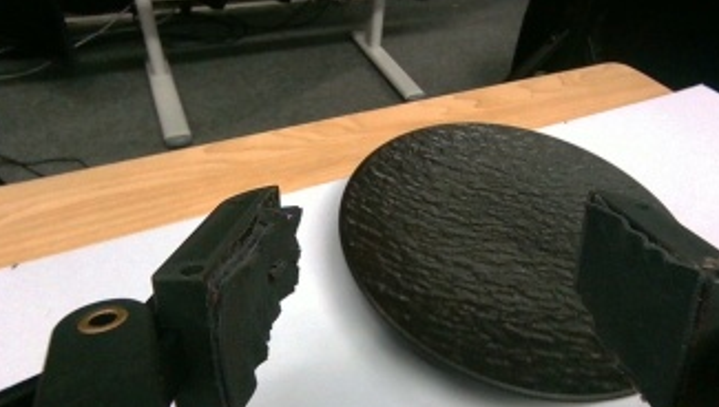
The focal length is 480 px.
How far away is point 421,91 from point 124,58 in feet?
3.38

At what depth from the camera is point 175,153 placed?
0.37m

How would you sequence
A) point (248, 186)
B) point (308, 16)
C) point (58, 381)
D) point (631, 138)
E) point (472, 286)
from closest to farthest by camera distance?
point (58, 381), point (472, 286), point (248, 186), point (631, 138), point (308, 16)

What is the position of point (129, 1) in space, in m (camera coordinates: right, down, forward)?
(-0.821, -0.725, 1.762)

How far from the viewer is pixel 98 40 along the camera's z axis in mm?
1785

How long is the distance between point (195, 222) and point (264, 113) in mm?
1239

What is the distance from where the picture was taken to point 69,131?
1387 mm

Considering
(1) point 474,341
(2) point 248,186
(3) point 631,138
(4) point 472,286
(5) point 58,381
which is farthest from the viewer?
(3) point 631,138

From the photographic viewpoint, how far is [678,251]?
72 mm

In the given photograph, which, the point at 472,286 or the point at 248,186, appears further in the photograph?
the point at 248,186

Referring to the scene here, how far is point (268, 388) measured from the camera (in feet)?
0.72

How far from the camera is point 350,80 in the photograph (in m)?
1.66

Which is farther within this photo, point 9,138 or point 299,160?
point 9,138

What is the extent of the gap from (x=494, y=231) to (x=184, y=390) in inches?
9.43

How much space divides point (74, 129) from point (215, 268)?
1.55m

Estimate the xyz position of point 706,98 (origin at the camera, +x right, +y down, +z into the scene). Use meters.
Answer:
(0.345, -0.105, 0.455)

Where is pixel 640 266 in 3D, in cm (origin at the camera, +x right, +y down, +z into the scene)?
(4.8, 1.1, 7.8)

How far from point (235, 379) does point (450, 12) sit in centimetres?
228.4

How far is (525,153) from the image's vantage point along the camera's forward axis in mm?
335

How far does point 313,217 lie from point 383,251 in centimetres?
6.0

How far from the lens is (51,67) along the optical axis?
5.335ft

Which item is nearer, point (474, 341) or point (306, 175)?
point (474, 341)

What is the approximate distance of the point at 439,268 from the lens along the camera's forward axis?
0.26m
